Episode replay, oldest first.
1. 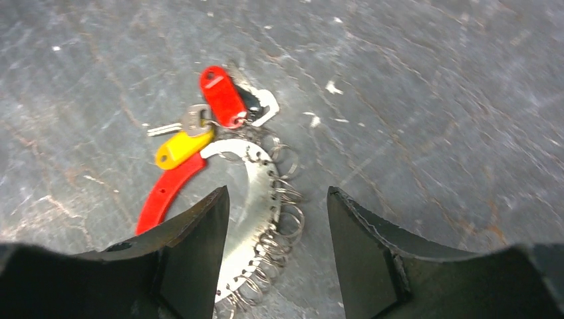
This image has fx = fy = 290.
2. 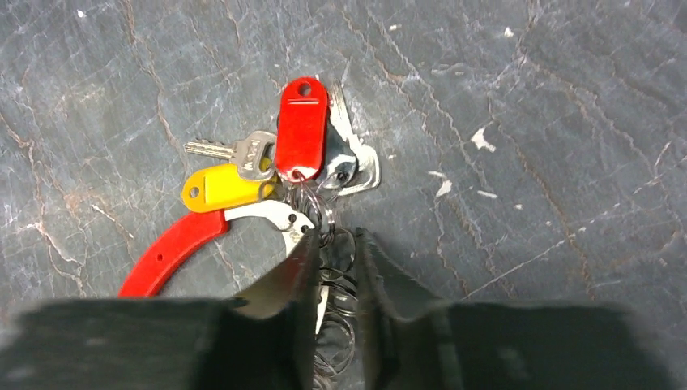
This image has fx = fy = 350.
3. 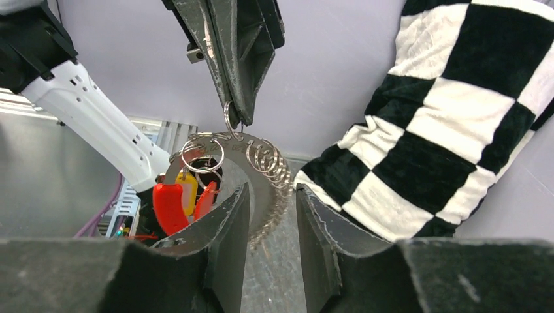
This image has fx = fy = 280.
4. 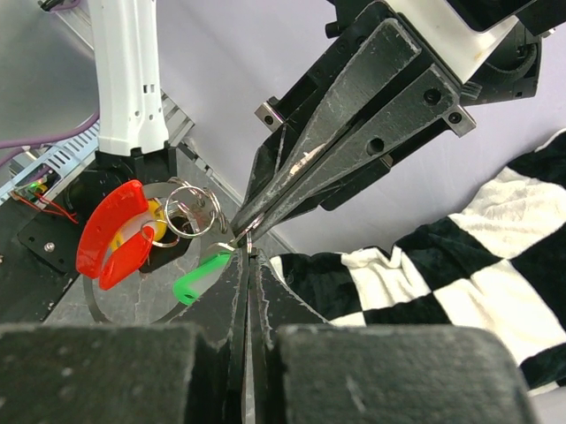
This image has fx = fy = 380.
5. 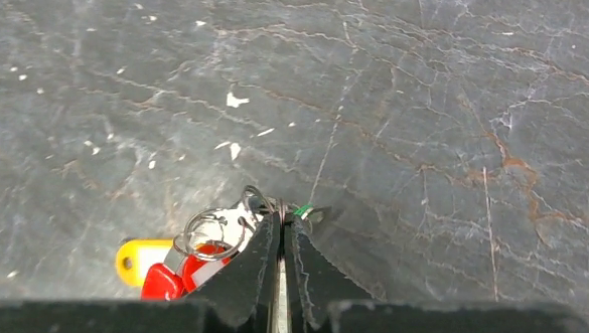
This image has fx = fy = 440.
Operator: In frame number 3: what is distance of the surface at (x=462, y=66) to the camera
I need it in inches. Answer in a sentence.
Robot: In camera coordinates, the surface at (x=462, y=66) has a depth of 21.7 inches.
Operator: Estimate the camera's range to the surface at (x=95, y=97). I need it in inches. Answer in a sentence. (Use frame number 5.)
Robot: The estimated depth of the surface at (x=95, y=97) from the camera is 8.8 inches.
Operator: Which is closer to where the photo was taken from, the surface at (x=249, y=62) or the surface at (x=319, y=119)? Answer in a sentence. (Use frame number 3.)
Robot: Looking at the surface at (x=249, y=62) and the surface at (x=319, y=119), what sits nearer the lens is the surface at (x=249, y=62).
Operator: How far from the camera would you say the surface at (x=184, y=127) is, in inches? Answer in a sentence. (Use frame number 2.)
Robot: The camera is separated from the surface at (x=184, y=127) by 7.0 inches.
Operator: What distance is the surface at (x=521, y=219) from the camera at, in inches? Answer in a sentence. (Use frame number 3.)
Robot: Judging by eye, the surface at (x=521, y=219) is 25.2 inches from the camera.
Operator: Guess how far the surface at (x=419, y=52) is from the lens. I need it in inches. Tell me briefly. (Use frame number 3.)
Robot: The surface at (x=419, y=52) sits 24.0 inches from the camera.
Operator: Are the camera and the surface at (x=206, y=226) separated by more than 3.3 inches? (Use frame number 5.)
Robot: yep
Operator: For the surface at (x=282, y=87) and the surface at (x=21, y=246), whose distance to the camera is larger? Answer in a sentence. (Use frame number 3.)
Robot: Between the surface at (x=282, y=87) and the surface at (x=21, y=246), the object deeper in the scene is the surface at (x=282, y=87).
